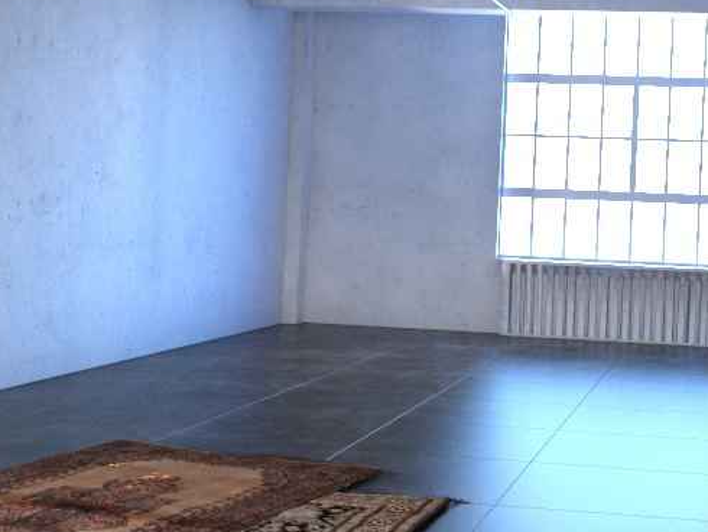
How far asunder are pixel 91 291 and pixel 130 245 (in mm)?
736

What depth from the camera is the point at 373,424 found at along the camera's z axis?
8.48 meters

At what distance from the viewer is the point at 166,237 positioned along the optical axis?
12138mm

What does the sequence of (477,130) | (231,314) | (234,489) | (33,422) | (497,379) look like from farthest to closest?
(477,130) > (231,314) > (497,379) > (33,422) > (234,489)

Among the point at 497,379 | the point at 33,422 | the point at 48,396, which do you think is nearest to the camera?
the point at 33,422

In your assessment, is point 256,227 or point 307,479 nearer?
point 307,479

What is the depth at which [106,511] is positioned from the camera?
5.97m

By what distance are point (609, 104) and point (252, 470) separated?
8.69 metres

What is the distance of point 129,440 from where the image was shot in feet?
25.0

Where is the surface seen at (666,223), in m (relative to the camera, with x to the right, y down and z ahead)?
(3.52, -0.47, 14.16)

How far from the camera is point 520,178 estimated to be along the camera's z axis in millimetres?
14638

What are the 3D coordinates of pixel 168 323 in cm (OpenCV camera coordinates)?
(-169, 52, 1228)

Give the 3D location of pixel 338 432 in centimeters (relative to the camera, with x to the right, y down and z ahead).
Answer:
(-8, 104, 815)

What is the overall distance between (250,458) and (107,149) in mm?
4492

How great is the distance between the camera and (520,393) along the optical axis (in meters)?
9.95

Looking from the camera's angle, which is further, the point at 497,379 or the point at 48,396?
the point at 497,379

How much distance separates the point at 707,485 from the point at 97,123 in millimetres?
6120

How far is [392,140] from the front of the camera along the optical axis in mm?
14954

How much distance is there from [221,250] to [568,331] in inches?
154

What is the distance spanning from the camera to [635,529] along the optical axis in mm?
5796

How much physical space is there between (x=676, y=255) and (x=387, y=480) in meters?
8.21

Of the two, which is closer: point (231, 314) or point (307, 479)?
point (307, 479)

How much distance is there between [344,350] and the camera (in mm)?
12582
